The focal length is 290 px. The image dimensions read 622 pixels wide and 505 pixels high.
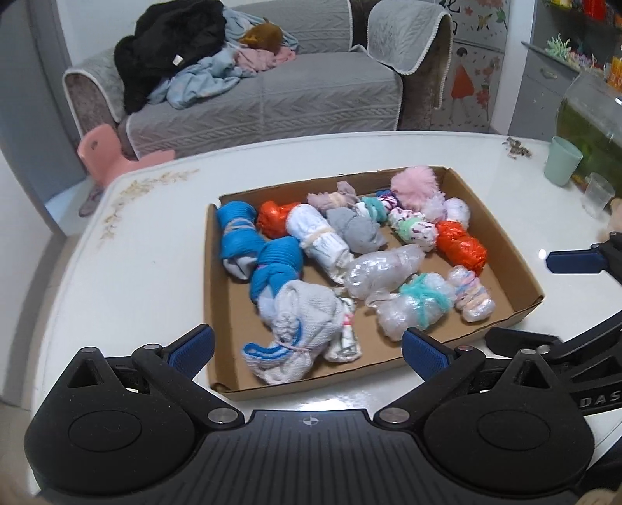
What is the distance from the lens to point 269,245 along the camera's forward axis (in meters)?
0.29

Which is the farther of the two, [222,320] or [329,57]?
[329,57]

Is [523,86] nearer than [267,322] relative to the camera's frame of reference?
No

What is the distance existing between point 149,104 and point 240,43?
387 mm

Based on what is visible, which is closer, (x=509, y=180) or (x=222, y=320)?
(x=222, y=320)

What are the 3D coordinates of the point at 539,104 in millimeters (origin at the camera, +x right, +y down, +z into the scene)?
(864, -691, 786)

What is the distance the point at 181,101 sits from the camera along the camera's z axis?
75.1 cm

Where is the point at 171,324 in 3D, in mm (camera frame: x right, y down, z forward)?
(-158, 46, 297)

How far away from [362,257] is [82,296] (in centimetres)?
36.5

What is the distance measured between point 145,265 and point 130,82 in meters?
0.84

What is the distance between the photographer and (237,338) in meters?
0.28

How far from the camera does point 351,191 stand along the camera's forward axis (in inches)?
13.65

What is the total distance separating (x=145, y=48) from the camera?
0.64 metres

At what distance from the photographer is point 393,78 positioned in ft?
2.64

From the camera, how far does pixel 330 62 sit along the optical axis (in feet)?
2.93

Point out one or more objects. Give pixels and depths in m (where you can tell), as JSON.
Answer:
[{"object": "grey sofa", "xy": [271, 101], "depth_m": 0.810}, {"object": "shallow cardboard box", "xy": [501, 232], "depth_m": 0.277}, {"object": "fish tank", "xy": [586, 116]}, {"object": "clear cup", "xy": [599, 188]}, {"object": "mint cup", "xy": [561, 161], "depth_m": 0.373}]

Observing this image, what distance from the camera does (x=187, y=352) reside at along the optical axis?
0.369 feet

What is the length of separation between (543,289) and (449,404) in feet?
1.10
